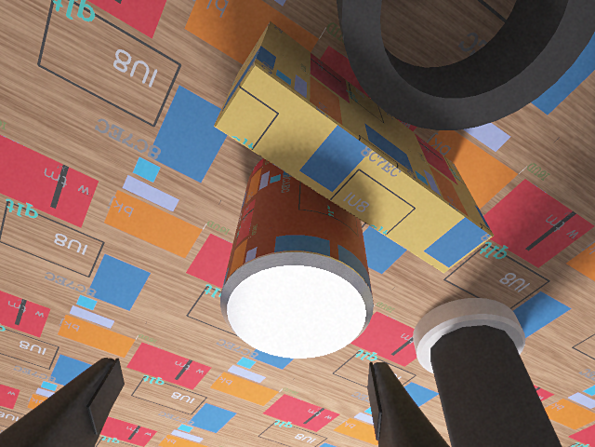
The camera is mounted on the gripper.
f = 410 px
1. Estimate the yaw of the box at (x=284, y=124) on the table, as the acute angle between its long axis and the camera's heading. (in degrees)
56 deg.
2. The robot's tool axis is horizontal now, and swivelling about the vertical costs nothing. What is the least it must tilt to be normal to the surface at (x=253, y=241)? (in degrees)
0 deg.
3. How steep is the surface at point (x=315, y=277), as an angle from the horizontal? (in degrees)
0 deg.
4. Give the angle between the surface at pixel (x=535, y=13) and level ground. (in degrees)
90 deg.
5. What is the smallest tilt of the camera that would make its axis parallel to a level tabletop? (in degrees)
53 deg.
